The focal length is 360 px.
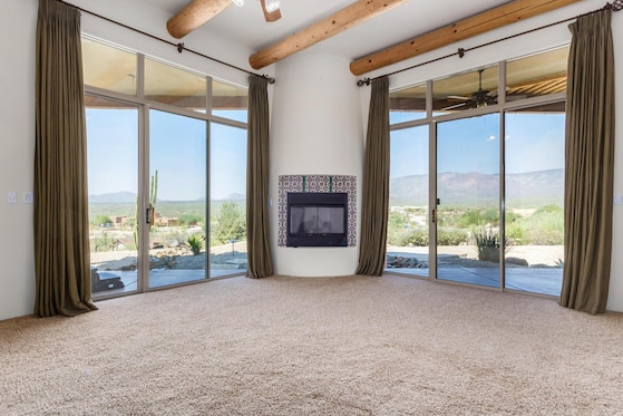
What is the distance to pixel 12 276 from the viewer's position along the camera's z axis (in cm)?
330

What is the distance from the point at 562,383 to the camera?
2.18 meters

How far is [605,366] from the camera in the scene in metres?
2.43

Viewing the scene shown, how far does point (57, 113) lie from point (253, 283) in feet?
9.69

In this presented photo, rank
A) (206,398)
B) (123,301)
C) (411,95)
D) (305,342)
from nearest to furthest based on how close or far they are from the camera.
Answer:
(206,398) → (305,342) → (123,301) → (411,95)

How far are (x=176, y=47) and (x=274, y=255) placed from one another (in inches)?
126

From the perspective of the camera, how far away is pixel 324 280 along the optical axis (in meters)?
5.20

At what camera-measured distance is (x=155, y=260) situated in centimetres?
449

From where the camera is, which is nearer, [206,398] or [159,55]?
[206,398]

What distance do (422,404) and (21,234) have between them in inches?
146

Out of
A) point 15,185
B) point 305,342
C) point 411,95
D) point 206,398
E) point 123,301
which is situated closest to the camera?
point 206,398

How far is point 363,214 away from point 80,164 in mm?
3825

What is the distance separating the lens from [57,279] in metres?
3.44

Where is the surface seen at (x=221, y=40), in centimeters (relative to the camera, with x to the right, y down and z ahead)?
(-127, -234, 507)

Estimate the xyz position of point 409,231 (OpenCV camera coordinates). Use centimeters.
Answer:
(148, 36, 550)

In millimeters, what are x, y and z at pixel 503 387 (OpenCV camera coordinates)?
(1111, 1042, 2110)

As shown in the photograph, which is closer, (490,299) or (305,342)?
(305,342)

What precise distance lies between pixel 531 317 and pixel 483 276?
4.31 ft

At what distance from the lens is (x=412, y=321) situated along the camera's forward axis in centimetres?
335

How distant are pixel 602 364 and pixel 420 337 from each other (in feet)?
3.86

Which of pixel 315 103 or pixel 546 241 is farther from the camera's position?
pixel 315 103

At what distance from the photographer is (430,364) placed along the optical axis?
95.3 inches

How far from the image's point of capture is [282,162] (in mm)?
5576
